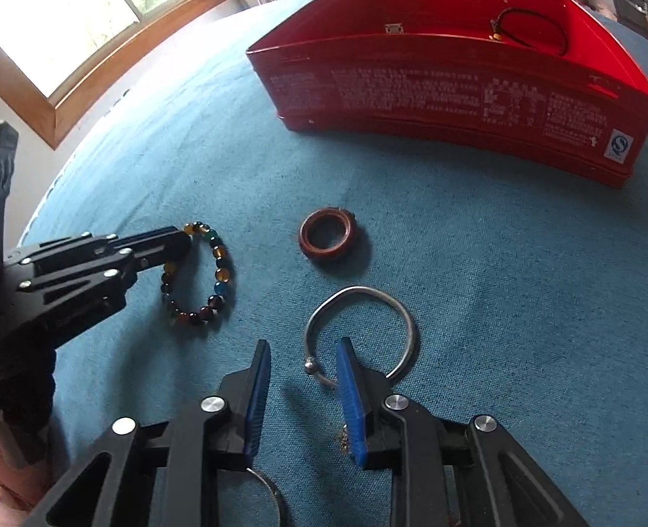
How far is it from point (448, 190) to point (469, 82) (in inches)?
2.32

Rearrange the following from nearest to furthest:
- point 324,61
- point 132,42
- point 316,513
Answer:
1. point 316,513
2. point 324,61
3. point 132,42

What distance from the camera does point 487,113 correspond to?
12.6 cm

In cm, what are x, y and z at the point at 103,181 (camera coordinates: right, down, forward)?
(-28.2, -11.0, 29.9)

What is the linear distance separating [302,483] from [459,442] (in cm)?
7.3

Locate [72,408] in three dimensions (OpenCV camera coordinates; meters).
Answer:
(-0.197, 0.115, 0.151)

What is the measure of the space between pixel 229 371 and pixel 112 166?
1.128ft

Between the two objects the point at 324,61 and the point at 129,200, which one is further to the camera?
the point at 129,200

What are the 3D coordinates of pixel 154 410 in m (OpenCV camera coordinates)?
(-0.094, 0.083, 0.133)

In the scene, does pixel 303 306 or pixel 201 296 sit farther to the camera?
pixel 201 296

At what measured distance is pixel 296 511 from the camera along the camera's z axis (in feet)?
0.306

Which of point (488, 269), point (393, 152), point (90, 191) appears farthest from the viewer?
point (90, 191)

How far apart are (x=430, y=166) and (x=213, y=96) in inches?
10.55

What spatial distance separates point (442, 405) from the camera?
10.0 centimetres

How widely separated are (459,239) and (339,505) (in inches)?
5.00

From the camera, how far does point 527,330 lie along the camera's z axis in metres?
0.101

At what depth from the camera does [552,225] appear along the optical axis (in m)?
0.115

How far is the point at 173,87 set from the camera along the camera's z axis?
38.2cm

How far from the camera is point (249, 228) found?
0.558 feet

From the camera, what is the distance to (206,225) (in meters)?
0.179

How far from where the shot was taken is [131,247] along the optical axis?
0.488 feet

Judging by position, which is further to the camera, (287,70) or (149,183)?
(149,183)

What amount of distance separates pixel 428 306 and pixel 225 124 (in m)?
0.231
